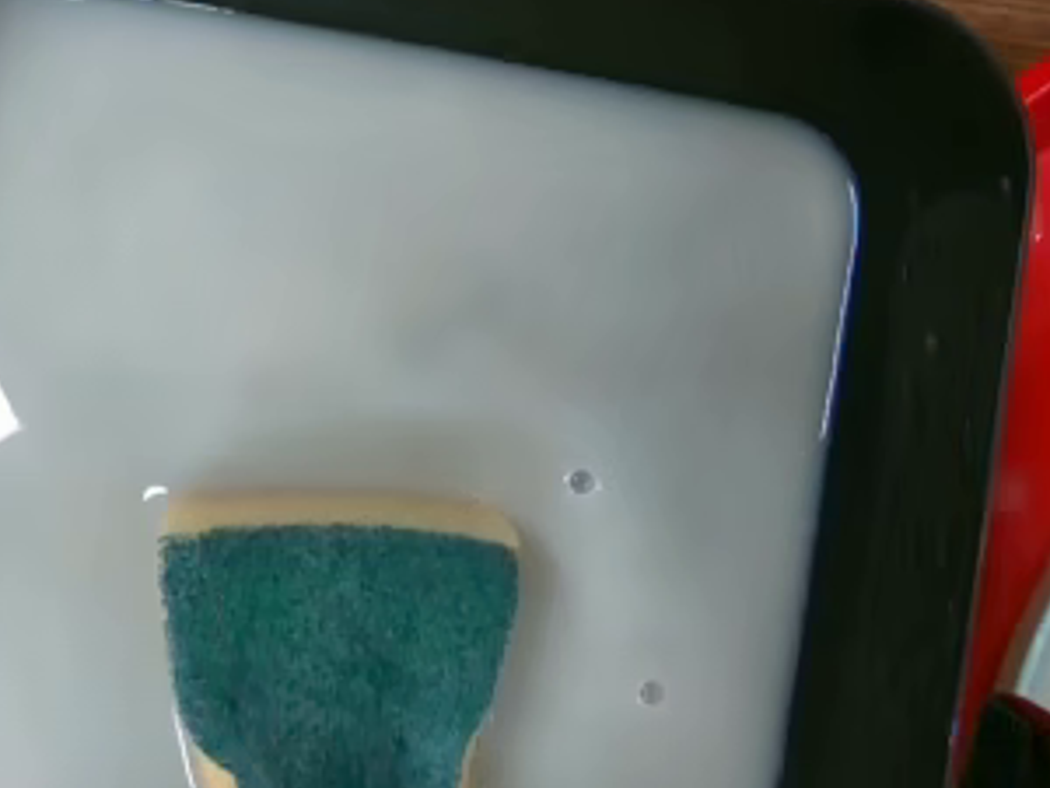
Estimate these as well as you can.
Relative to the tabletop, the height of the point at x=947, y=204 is 2.5 centimetres.
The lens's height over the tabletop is 20.1 centimetres.
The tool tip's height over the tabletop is 10.4 centimetres.
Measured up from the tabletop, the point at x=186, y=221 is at 0.0 centimetres.
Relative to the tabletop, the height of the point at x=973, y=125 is 3.4 centimetres.
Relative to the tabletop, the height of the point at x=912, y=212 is 1.8 centimetres.
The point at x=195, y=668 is 2.6 centimetres above the tabletop.
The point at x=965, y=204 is 3.0 centimetres above the tabletop.
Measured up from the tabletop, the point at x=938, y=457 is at 3.1 centimetres.
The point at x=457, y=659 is 2.6 centimetres above the tabletop.
